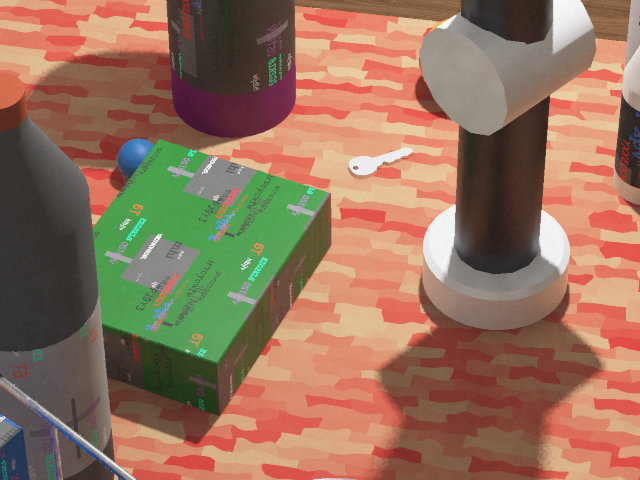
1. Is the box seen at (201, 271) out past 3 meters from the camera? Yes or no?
No
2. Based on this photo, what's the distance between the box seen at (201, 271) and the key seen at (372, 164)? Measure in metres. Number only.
0.2
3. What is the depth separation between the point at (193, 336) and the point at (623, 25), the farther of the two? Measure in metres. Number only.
1.5
